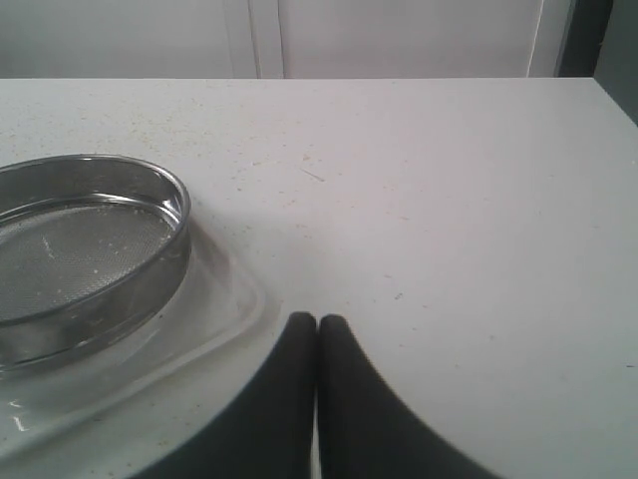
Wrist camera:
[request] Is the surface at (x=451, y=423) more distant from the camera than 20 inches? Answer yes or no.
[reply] No.
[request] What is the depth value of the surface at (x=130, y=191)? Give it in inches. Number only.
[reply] 16.8
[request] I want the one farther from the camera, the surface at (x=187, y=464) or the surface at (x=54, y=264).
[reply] surface at (x=54, y=264)
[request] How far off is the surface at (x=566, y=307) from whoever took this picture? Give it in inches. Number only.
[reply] 13.5
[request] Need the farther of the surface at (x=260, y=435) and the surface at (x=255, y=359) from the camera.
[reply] surface at (x=255, y=359)
